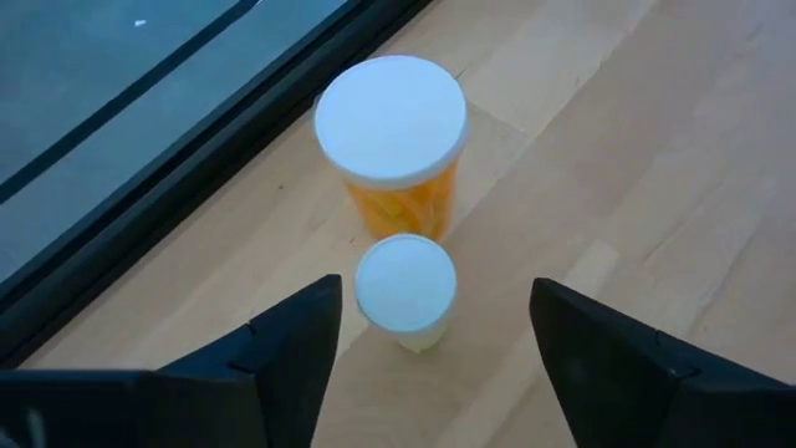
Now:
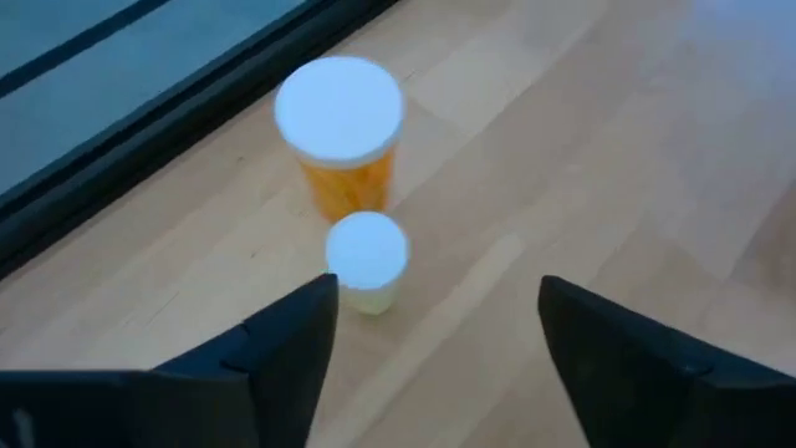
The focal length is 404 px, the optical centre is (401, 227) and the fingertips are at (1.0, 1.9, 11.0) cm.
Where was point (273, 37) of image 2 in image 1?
[309, 50]
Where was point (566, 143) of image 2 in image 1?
[651, 132]
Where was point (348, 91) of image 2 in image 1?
[399, 94]
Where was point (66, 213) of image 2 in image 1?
[120, 252]
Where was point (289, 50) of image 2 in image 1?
[326, 62]
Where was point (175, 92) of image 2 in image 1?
[218, 116]
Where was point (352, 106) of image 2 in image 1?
[405, 111]
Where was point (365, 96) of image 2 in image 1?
[419, 98]
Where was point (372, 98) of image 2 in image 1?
[428, 100]
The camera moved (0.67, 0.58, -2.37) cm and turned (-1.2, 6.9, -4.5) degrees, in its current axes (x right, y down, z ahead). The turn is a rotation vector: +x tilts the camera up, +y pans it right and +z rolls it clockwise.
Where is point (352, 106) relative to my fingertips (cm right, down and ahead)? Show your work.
Same point in image 1: (405, 111)
Lens distortion: small
With the camera's turn undone = (405, 111) rotated by (1.2, -6.9, 4.5) degrees = (366, 100)
Shift in x = 366 - 352 = 14 px
Pixels from centre = 366 - 401 = -35 px
Depth = (focal length * move right - pixels from centre * move ahead) / shift = (404 * 0.67 - (-35) * (-2.37)) / 14 = (270.68 - 82.95) / 14 = 187.73 / 14 = 13.4 cm
Right of the camera = (x - centre x) * depth / focal length = (352 - 401) * 13.4 / 404 = -1.6 cm
Down from the camera = (y - centre y) * depth / focal length = (106 - 227) * 13.4 / 404 = -4.0 cm
Offset = (right, down, depth) - fingertips = (-1.6, -4.0, 13.4) - (1.0, 1.9, 11.0) = (-2.6, -5.9, 2.4) cm
If I closed now, would that point be between the fingertips? no
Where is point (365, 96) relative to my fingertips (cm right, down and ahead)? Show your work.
Same point in image 1: (419, 98)
Lens distortion: small
With the camera's turn undone = (419, 98) rotated by (1.2, -6.9, 4.5) degrees = (381, 88)
Shift in x = 381 - 365 = 16 px
Pixels from centre = 381 - 401 = -20 px
Depth = (focal length * move right - pixels from centre * move ahead) / shift = (404 * 0.67 - (-20) * (-2.37)) / 16 = (270.68 - 47.4) / 16 = 223.28 / 16 = 14.0 cm
Right of the camera = (x - centre x) * depth / focal length = (365 - 401) * 14.0 / 404 = -1.2 cm
Down from the camera = (y - centre y) * depth / focal length = (96 - 227) * 14.0 / 404 = -4.5 cm
Offset = (right, down, depth) - fingertips = (-1.2, -4.5, 14.0) - (1.0, 1.9, 11.0) = (-2.2, -6.4, 3.0) cm
If I closed now, would that point be between the fingertips? no
